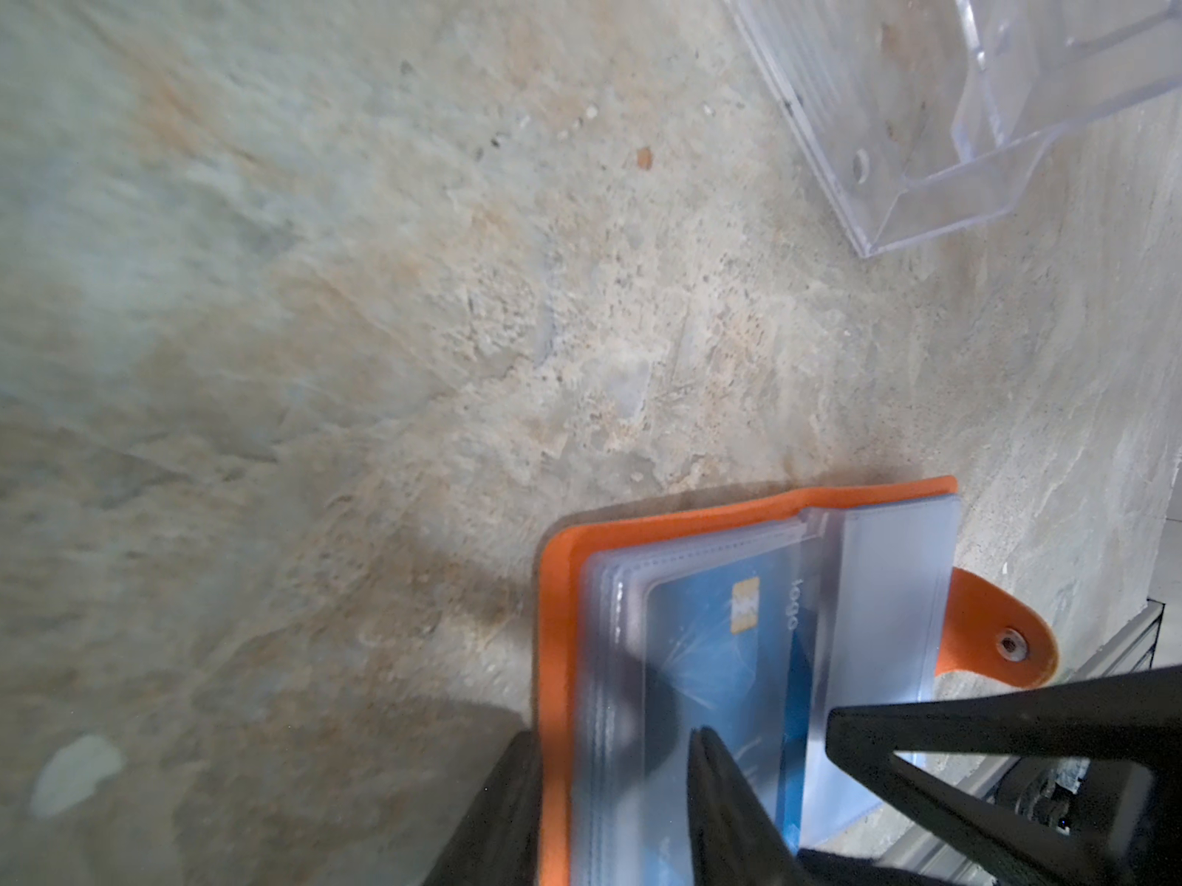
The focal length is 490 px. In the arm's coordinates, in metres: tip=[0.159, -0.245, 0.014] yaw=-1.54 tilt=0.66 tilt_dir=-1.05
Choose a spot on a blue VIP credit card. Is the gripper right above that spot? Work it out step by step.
Blue VIP credit card: pixel (719, 652)
Spot straight below the gripper: (593, 742)
Gap right in the picture ≈ 0.033 m
Gap up in the picture ≈ 0.009 m
Picture right, in the arm's axes = (cos(yaw), sin(yaw)) = (cos(-1.54), sin(-1.54)) = (0.031, -1.000)
Picture up, in the arm's axes = (-sin(yaw), cos(yaw)) = (1.000, 0.031)
Move = gap right × picture right + gap up × picture up = 0.033 × (0.031, -1.000) + 0.009 × (1.000, 0.031) = (0.010, -0.033) m
Target = tip + move = (0.159, -0.245) + (0.010, -0.033) = (0.169, -0.278) m
Distance to move = √(0.010² + (-0.033)²) = 0.034 m
Lined up (within 0.02 m)? 0.034 ≥ 0.02, so no
